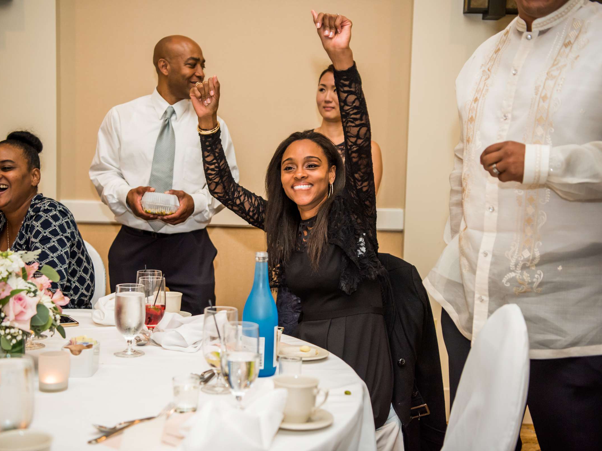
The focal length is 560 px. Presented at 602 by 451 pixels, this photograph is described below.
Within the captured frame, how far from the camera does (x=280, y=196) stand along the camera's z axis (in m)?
2.07

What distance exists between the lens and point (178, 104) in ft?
9.35

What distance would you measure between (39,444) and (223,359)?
325mm

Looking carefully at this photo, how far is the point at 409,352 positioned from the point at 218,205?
4.37 feet

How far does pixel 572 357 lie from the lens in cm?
137

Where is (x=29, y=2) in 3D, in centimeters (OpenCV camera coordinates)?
(-160, -132, 326)

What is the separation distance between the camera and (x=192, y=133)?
9.33 feet

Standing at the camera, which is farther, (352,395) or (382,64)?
(382,64)

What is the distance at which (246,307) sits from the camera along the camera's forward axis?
4.26 ft

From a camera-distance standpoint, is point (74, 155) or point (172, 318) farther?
point (74, 155)

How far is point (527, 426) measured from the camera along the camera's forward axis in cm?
311

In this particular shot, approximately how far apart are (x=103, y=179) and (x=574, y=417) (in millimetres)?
2287

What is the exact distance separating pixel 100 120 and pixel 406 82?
190 cm

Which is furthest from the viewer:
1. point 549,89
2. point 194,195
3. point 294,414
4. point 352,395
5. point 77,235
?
point 194,195

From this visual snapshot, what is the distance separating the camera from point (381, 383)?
1.74 metres

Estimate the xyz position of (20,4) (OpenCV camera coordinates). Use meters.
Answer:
(-1.65, -1.31, 3.26)

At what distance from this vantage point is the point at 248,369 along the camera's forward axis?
38.0 inches

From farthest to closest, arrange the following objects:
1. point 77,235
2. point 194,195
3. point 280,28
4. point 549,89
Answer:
point 280,28, point 194,195, point 77,235, point 549,89

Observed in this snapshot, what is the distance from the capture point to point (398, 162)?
3477 millimetres

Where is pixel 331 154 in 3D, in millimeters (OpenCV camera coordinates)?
(109, -262, 2050)

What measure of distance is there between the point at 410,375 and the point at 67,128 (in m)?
2.65

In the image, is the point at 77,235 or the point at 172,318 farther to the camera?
the point at 77,235

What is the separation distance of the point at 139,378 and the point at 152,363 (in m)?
0.12
